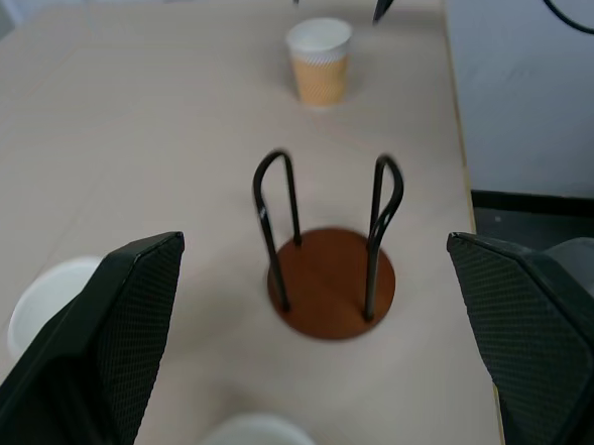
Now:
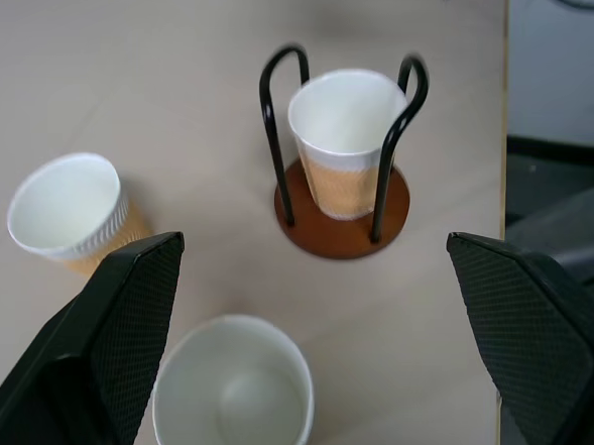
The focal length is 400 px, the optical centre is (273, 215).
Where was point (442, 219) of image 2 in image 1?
[426, 295]
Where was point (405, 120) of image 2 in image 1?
[388, 216]
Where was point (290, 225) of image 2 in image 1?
[286, 310]
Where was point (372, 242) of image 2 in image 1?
[366, 320]
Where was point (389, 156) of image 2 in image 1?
[377, 245]
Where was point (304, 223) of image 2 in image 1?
[298, 307]
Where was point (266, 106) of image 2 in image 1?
[260, 209]
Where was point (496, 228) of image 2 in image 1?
hidden
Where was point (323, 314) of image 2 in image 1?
[326, 398]
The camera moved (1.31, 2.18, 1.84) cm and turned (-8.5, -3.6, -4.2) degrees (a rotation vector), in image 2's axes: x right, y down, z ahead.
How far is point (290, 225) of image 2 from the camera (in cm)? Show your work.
Match in image 1: (286, 310)
Lens distortion: small
With the camera's turn undone = (286, 310) rotated by (8.5, 3.6, 4.2) degrees = (306, 251)
Parallax in y = 251 - 225 = 26 px
Pixels from centre = 251 - 215 = 36 px
Depth = (focal length * move down - pixels from centre * move ahead) / parallax = (400 * 2.18 - 36 * 1.84) / 26 = (872 - 66.24) / 26 = 805.76 / 26 = 31.0 cm
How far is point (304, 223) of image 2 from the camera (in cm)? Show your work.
Match in image 1: (298, 307)
Lens distortion: small
With the camera's turn undone = (298, 307) rotated by (8.5, 3.6, 4.2) degrees = (318, 249)
Parallax in y = 249 - 223 = 26 px
Pixels from centre = 249 - 215 = 34 px
Depth = (focal length * move down - pixels from centre * move ahead) / parallax = (400 * 2.18 - 34 * 1.84) / 26 = (872 - 62.56) / 26 = 809.44 / 26 = 31.1 cm
